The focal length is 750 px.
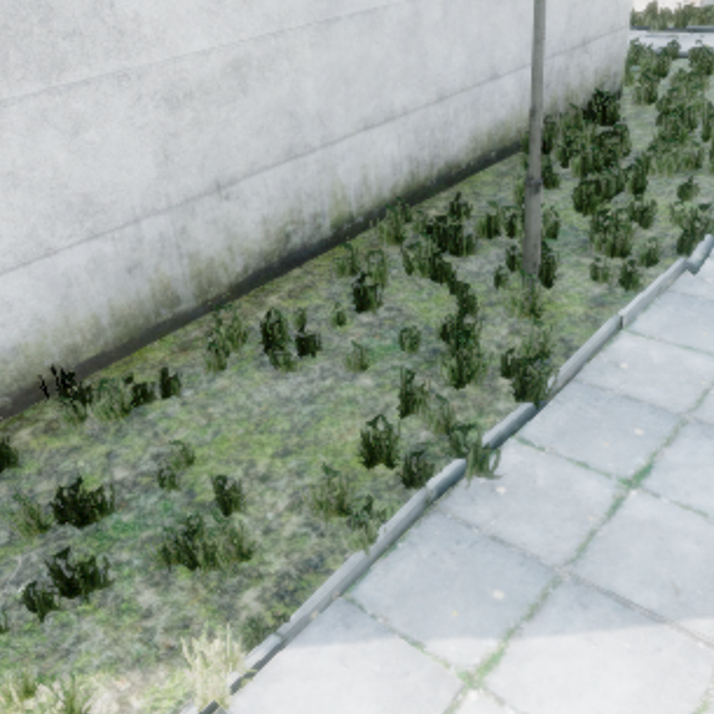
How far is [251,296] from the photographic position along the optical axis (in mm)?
8494

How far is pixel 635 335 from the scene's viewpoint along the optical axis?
7.04 m

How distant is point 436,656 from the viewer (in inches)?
169

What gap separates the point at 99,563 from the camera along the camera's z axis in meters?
5.15

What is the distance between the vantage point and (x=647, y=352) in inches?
267

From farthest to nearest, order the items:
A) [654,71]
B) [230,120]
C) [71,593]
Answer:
[654,71] → [230,120] → [71,593]

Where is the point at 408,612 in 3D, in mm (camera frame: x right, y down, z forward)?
(315, 1556, 4574)

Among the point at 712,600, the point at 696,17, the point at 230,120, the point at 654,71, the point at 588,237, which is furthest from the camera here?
the point at 696,17

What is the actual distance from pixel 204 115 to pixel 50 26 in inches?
66.9

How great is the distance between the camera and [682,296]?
7.61m

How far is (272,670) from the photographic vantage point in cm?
424

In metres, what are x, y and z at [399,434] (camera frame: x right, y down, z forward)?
(0.33, 0.60, 5.79)

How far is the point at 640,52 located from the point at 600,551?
48.8 ft

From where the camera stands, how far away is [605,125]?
42.4 feet

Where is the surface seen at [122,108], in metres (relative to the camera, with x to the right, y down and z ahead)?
(-2.12, -2.24, 6.76)

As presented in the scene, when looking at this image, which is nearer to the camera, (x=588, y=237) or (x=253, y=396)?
(x=253, y=396)

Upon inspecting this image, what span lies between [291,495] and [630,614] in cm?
245

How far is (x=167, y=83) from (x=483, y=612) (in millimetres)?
5438

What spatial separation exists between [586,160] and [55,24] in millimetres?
7321

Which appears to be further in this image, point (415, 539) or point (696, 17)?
point (696, 17)

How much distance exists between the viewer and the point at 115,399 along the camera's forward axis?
21.6 feet

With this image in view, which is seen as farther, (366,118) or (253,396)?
(366,118)

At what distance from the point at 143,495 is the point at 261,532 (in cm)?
107
